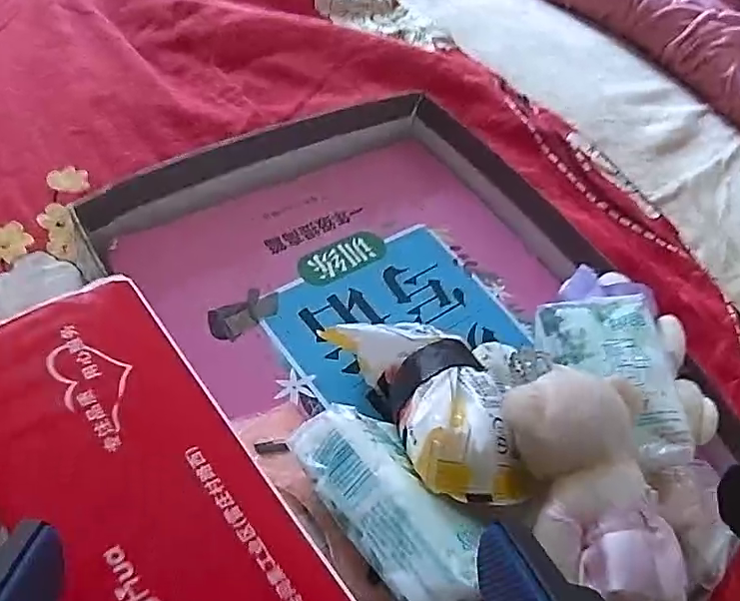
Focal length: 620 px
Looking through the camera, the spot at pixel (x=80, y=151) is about 314 millimetres away.
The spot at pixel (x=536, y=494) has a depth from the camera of 199 millimetres.
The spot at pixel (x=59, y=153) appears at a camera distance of 310 millimetres.
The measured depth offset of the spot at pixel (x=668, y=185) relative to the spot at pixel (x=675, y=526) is 231 millimetres.
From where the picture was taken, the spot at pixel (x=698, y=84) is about 592 millimetres away.
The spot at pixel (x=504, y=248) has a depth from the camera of 344 millimetres.
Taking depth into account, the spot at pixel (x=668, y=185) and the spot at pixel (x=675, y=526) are 317 millimetres apart.
